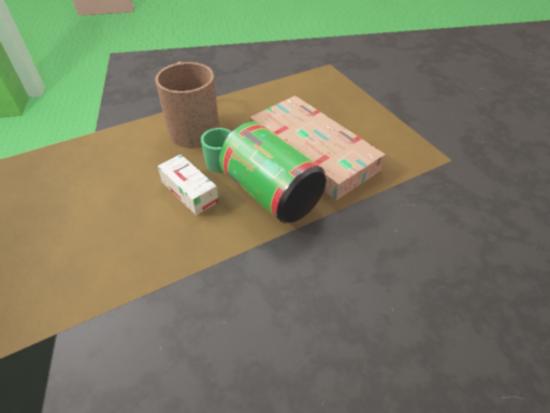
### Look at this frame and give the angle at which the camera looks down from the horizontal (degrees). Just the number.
48

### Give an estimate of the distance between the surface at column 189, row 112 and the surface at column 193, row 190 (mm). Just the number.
113

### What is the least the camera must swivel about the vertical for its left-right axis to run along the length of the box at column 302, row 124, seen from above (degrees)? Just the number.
50

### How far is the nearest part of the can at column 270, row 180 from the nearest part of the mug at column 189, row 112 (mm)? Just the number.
71

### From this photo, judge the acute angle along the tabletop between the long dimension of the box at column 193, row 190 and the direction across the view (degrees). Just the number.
48

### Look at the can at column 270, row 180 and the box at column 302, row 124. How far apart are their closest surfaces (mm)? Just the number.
15

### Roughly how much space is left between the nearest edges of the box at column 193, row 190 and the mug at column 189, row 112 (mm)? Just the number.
44

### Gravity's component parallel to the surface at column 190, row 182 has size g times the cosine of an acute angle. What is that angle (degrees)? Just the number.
90

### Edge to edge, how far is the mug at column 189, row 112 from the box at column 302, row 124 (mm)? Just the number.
44

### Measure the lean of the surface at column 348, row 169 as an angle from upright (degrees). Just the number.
89

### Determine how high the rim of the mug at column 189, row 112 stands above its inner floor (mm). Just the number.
82

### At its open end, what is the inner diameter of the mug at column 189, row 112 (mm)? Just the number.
66

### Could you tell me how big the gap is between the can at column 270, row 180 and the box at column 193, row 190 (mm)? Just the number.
20

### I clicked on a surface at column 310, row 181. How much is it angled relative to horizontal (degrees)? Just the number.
90

